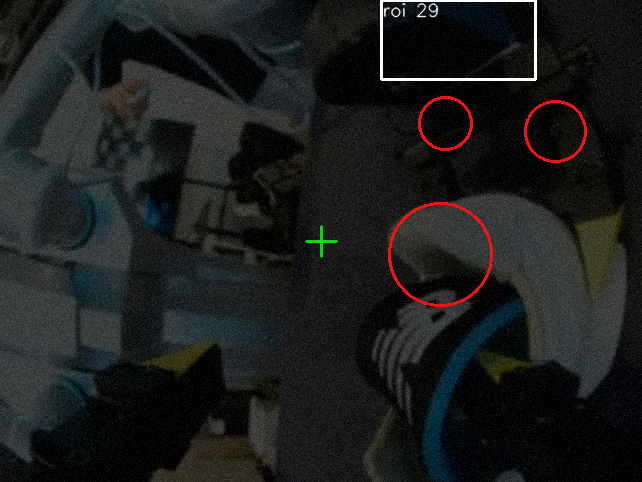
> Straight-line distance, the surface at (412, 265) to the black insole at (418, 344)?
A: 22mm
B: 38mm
B
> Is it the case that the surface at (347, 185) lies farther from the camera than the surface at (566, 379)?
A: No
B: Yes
B
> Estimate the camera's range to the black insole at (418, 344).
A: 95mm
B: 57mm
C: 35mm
A
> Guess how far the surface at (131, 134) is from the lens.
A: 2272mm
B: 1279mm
A
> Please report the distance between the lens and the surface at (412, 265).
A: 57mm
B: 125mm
B
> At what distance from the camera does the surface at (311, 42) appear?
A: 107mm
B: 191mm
A
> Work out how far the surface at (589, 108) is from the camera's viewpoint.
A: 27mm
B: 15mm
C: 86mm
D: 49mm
C
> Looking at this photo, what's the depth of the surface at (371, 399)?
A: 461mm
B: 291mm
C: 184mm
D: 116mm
B
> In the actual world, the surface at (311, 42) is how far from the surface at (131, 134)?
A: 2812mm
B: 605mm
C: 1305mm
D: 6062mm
A
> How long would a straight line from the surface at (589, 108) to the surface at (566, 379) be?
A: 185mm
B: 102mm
B
